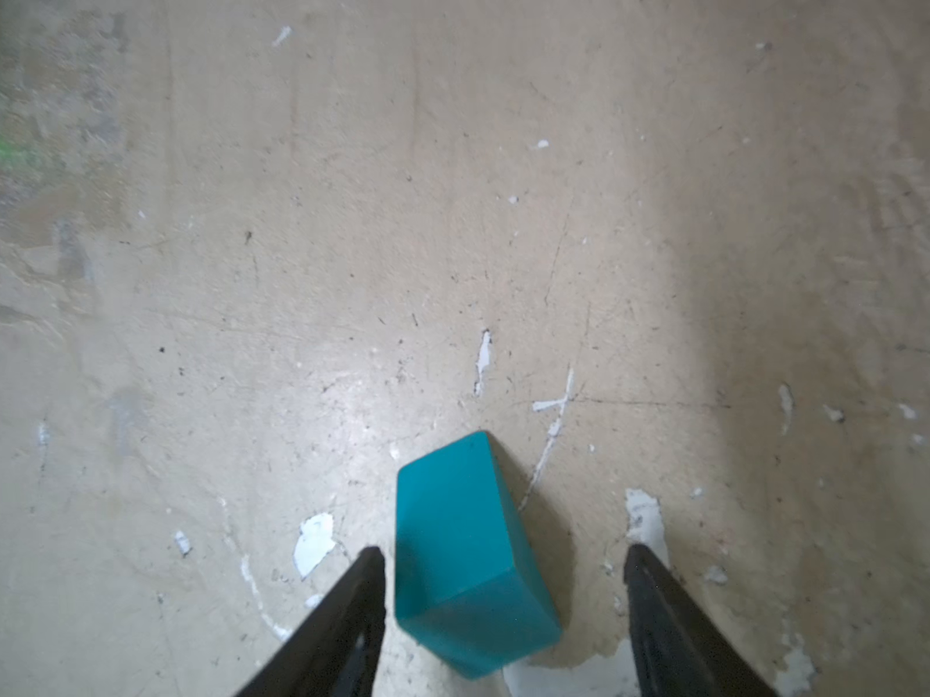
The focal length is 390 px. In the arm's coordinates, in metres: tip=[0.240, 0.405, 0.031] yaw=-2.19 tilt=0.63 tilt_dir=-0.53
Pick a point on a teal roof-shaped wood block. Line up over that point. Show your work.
Teal roof-shaped wood block: pixel (465, 555)
Where the gripper would land: (498, 570)
Error right in the image ≈ -0.007 m
Error up in the image ≈ 0.005 m
Image right, in the arm's axes = (cos(yaw), sin(yaw)) = (cos(-2.19), sin(-2.19)) = (-0.580, -0.814)
Image up, in the arm's axes = (-sin(yaw), cos(yaw)) = (0.814, -0.580)
Move = error right × image right + error up × image up = -0.007 × (-0.580, -0.814) + 0.005 × (0.814, -0.580) = (0.008, 0.003) m
Goal = tip + move = (0.240, 0.405) + (0.008, 0.003) = (0.248, 0.408) m
Distance to move = √(0.008² + 0.003²) = 0.009 m
Already lined up (within 0.02 m)? 0.009 < 0.02, so yes
